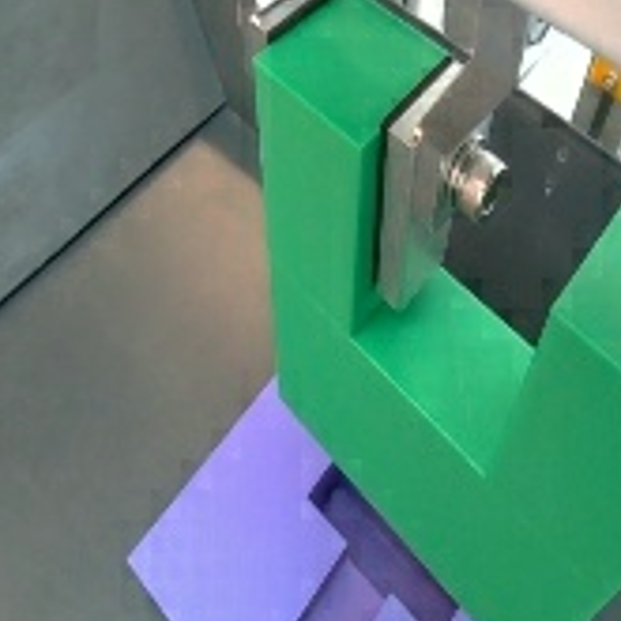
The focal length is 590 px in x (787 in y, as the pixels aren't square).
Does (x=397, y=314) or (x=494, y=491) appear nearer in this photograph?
(x=494, y=491)

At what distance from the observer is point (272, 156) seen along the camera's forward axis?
13.9 centimetres

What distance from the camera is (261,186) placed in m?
0.567

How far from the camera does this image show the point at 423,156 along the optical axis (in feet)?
0.371

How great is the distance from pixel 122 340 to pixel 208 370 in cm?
7.8

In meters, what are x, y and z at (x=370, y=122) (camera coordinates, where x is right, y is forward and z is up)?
(0.012, 0.117, 0.028)

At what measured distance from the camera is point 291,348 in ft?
0.592

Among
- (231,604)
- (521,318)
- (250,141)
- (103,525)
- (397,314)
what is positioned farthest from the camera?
(250,141)

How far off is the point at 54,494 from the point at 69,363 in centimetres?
8.7

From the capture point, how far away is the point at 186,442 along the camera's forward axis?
17.77 inches

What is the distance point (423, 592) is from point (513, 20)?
337mm

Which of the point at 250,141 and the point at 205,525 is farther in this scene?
the point at 250,141

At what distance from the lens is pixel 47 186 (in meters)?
0.528

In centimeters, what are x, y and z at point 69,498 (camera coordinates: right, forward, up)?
(-17.8, 43.3, -10.5)

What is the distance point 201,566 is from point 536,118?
29.2 centimetres

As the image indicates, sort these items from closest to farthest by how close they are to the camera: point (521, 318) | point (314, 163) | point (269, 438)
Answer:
point (314, 163) < point (269, 438) < point (521, 318)

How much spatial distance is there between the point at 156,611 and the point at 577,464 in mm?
354

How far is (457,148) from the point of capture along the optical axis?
11.1cm

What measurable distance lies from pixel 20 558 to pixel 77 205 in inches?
9.49

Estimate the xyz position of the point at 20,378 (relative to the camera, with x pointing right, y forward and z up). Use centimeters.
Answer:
(-23.6, 47.9, -4.2)

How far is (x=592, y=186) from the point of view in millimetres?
354

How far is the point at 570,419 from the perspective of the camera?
0.343ft

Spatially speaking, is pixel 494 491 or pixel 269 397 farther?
pixel 269 397
